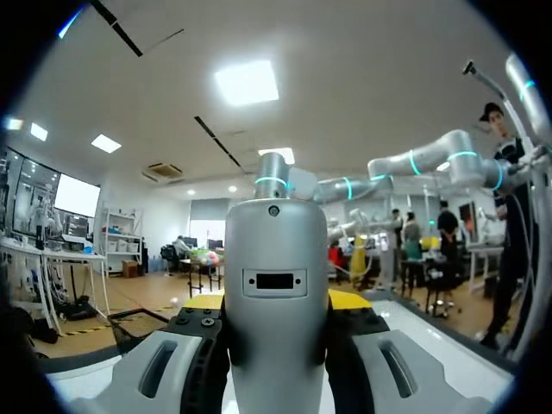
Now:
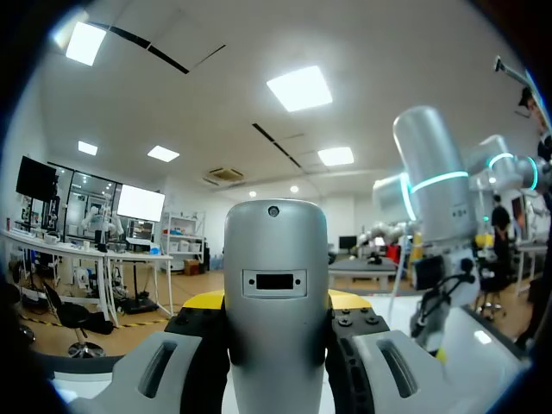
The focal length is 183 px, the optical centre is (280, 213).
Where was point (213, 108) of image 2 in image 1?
[158, 97]
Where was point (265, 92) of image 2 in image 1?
[211, 84]
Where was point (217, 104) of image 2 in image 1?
[163, 94]
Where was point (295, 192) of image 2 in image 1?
[233, 192]
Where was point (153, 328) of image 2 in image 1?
[95, 336]
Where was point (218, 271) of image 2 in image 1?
[158, 273]
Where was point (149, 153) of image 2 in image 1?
[93, 142]
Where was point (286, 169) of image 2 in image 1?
[225, 167]
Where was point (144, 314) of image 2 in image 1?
[84, 321]
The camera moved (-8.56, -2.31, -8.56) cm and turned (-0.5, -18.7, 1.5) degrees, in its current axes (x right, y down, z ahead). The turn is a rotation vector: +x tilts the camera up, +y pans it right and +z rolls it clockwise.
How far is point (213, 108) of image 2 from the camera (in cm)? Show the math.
In image 1: (158, 97)
Lens distortion: too large to triangulate
Depth ~ 207.6 cm
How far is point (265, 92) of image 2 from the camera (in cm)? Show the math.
In image 1: (211, 84)
Lens distortion: too large to triangulate
Depth ~ 186.2 cm
